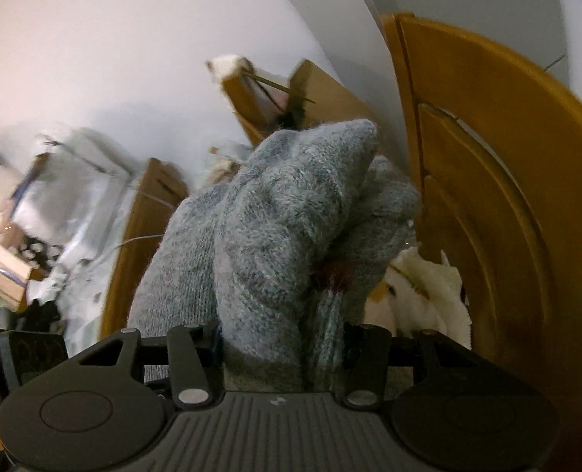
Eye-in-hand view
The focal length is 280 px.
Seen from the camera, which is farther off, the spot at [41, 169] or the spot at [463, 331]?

spot at [41, 169]

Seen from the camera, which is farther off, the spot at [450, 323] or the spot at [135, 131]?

spot at [135, 131]

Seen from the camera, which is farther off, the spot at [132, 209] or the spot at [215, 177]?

spot at [215, 177]

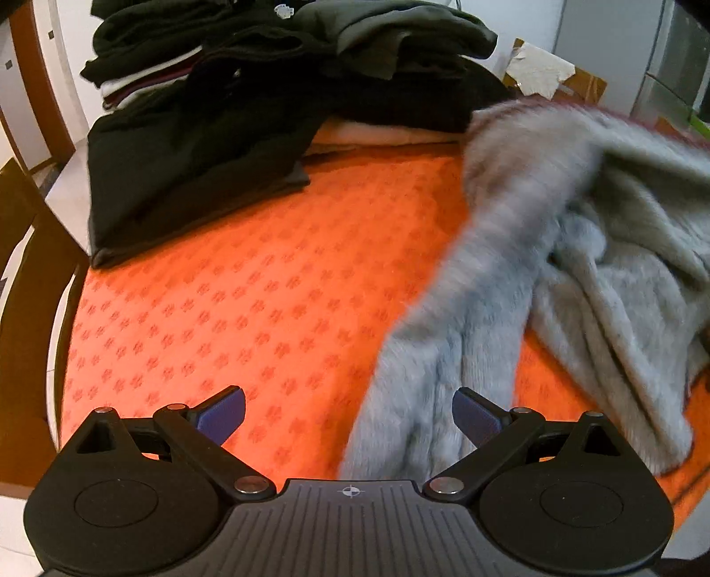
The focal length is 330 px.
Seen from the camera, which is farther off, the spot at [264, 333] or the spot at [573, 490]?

spot at [264, 333]

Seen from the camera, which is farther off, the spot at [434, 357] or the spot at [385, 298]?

spot at [385, 298]

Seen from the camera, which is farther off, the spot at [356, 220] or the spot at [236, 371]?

spot at [356, 220]

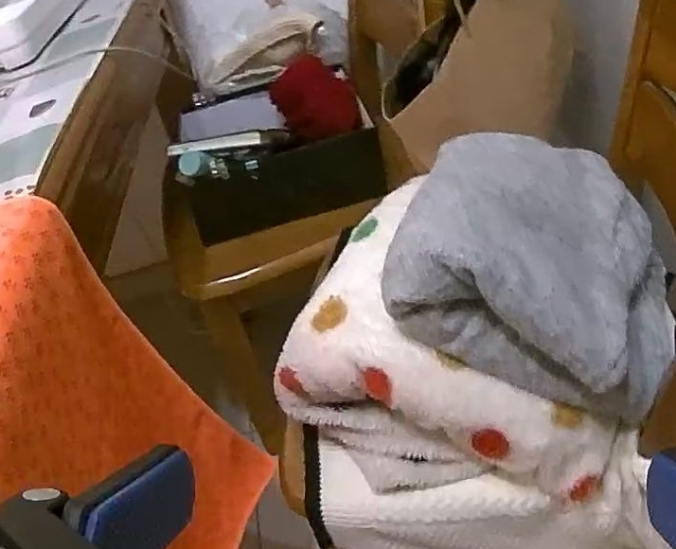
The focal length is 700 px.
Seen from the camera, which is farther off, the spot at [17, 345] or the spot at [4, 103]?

spot at [4, 103]

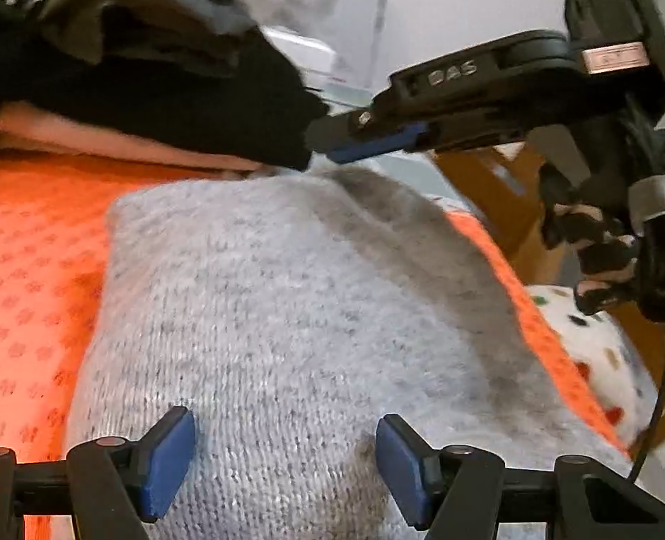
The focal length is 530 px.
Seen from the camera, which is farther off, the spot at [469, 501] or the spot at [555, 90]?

spot at [555, 90]

